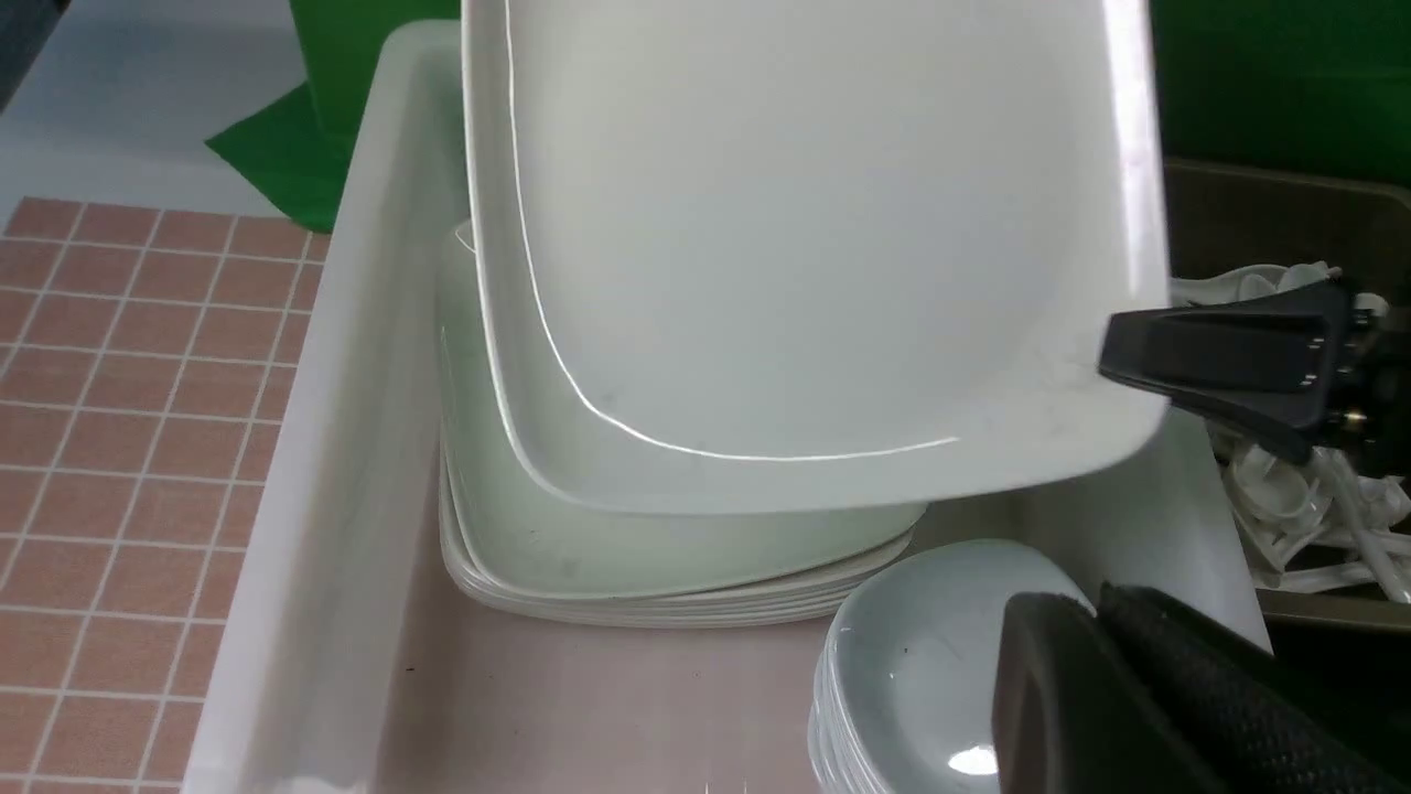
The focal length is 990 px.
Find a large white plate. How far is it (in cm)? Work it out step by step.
Location: (816, 196)
Edge pixels: (480, 256), (1164, 256)
Apparent span = 1164 - 480 = 684 px
Real span: about 24.6 cm
Distance from the camera = focal length * real span / apparent span = 990 * 24.6 / 684 = 35.6 cm
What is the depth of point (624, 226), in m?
0.353
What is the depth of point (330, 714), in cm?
41.9
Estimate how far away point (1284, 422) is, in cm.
32.2
